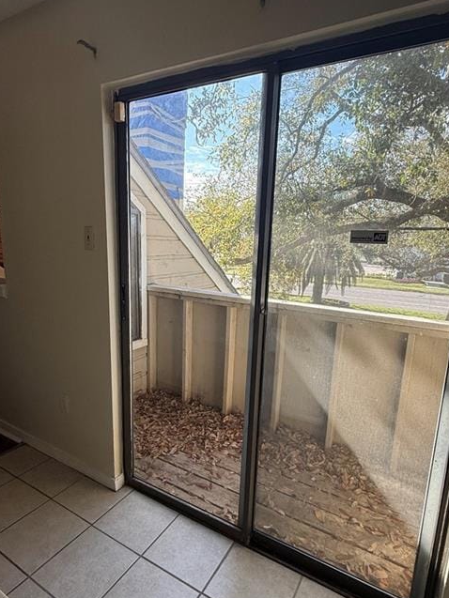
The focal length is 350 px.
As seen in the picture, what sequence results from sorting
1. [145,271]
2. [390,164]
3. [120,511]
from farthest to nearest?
[145,271] > [120,511] > [390,164]

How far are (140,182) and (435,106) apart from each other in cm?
135

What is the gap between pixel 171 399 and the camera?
8.70 feet

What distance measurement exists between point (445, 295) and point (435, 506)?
77 centimetres

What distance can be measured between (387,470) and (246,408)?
61 cm

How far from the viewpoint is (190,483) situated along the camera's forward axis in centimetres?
203

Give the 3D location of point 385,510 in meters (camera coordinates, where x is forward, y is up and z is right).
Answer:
(1.42, -0.87, 0.66)

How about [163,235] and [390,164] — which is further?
[163,235]

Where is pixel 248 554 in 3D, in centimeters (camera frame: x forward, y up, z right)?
(159, -119, 11)

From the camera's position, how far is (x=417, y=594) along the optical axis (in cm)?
132

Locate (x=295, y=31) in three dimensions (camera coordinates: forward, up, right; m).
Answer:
(1.17, 0.87, 0.23)

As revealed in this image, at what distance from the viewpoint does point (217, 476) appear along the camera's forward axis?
6.88ft

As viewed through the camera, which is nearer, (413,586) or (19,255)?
(413,586)

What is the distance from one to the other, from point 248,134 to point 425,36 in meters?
0.67

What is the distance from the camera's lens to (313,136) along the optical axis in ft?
4.30

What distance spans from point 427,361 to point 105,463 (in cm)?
173

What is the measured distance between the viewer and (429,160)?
1.15 metres

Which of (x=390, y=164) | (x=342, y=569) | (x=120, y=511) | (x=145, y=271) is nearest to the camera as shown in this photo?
(x=390, y=164)

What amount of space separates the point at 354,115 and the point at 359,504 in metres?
1.53

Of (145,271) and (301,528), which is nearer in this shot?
(301,528)

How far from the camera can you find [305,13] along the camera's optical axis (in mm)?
1144

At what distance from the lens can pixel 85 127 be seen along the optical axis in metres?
1.66

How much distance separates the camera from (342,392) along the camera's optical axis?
1.41 m
